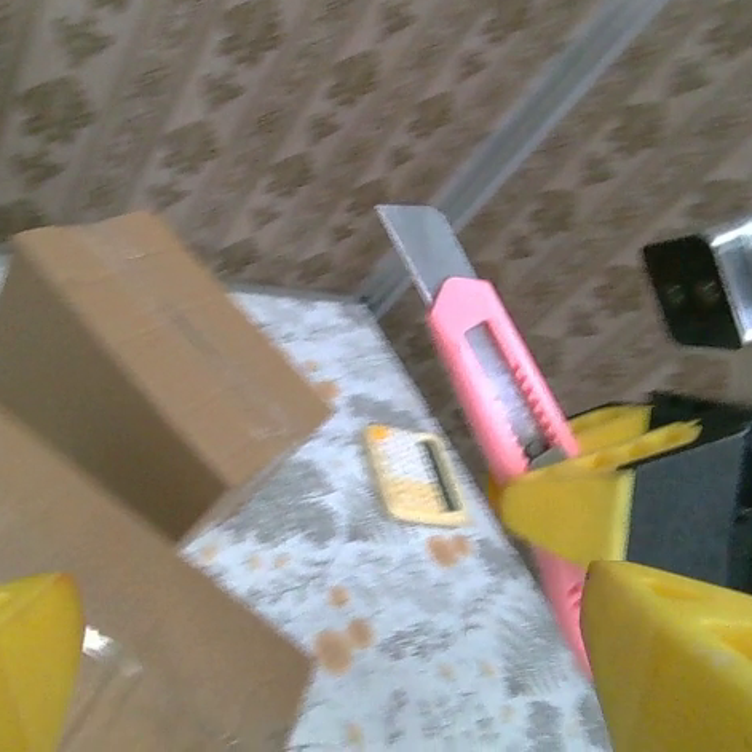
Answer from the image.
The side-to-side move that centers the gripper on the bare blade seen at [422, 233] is 3 centimetres to the right.
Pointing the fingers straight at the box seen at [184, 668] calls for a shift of 7 centimetres to the left and 19 centimetres down.
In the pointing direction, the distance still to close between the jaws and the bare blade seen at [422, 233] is 12 centimetres.
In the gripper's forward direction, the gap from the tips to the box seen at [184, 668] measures 14 centimetres.
